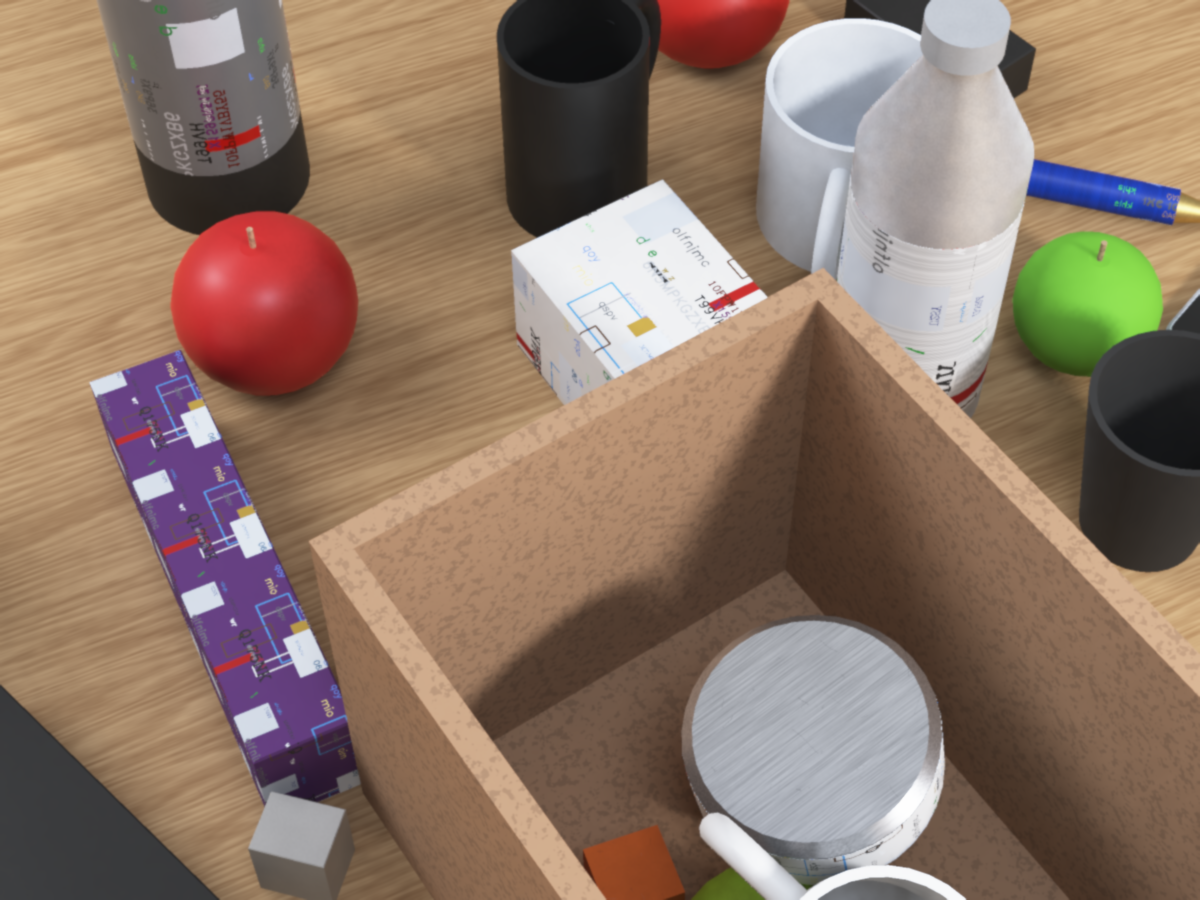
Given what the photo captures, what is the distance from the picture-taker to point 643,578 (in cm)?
77.1

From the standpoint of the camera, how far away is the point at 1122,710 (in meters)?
0.65

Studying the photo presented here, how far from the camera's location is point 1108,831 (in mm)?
701

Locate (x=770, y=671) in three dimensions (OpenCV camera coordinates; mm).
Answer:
(56, 73, 690)

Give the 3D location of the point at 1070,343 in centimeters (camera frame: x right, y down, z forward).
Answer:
(19.5, -4.4, 86.3)

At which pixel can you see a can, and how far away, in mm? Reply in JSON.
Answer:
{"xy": [816, 744], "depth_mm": 675}

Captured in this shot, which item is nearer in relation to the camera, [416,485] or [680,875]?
[416,485]

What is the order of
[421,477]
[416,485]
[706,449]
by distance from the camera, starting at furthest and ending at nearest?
[421,477] → [706,449] → [416,485]

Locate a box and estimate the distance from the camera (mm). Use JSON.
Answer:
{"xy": [228, 582], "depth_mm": 782}

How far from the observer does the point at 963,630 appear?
2.377 ft

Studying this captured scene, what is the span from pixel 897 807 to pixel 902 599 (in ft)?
0.37

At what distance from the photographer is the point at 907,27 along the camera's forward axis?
3.239ft

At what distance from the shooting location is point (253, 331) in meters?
0.84

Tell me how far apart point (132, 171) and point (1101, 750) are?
533 mm

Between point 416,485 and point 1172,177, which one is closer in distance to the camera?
point 416,485

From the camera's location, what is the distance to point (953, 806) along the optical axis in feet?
2.54

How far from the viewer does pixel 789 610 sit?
826mm

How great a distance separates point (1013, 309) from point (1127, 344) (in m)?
0.09

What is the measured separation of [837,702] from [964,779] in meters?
0.12
